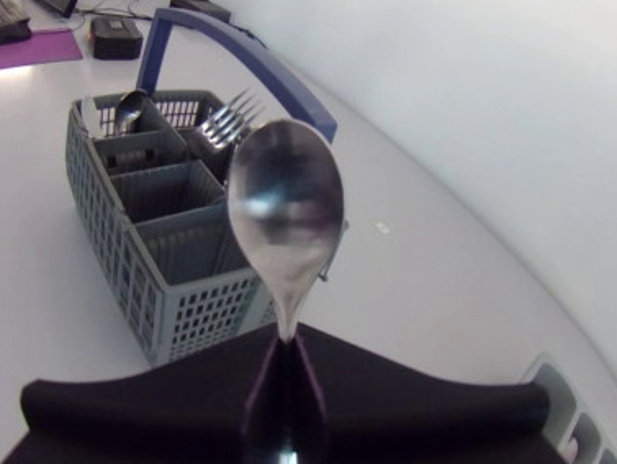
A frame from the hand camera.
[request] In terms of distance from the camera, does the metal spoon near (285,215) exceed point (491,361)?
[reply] no
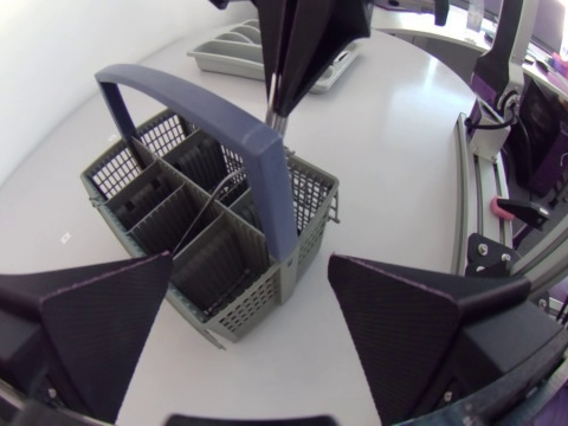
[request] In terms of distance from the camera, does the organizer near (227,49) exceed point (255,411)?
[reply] yes
